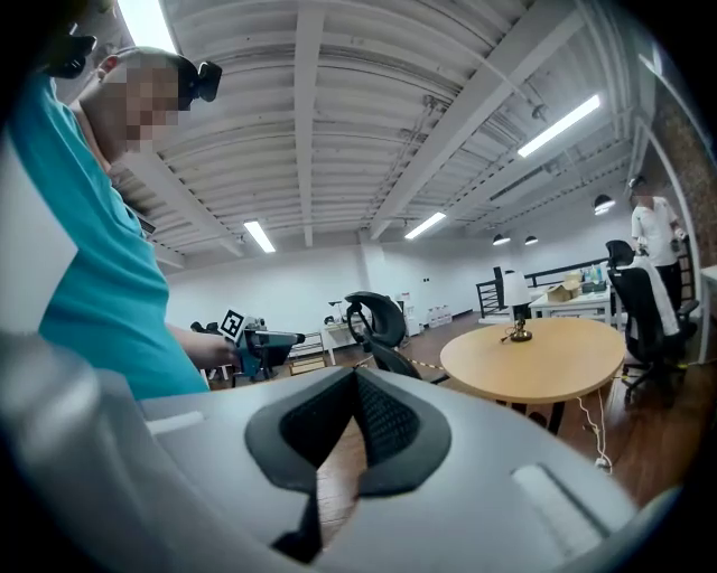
**Question:** I'm trying to figure out if the surface at x=272, y=284 or the surface at x=258, y=188 is closer to the camera. Which?
**Answer:** the surface at x=258, y=188

**Question:** What distance separates the surface at x=383, y=269 from the camera?
**Answer:** 424 cm

**Question:** Work out how far the surface at x=255, y=196 is from the camera's viewpoint.
**Answer:** 257 cm

**Question:** Which is at a greater distance from the camera, the surface at x=309, y=303 or the surface at x=233, y=207?
**Answer:** the surface at x=309, y=303

**Question:** Compute the norm of the vector from the surface at x=233, y=207 to the surface at x=309, y=303.
**Answer:** 254 cm

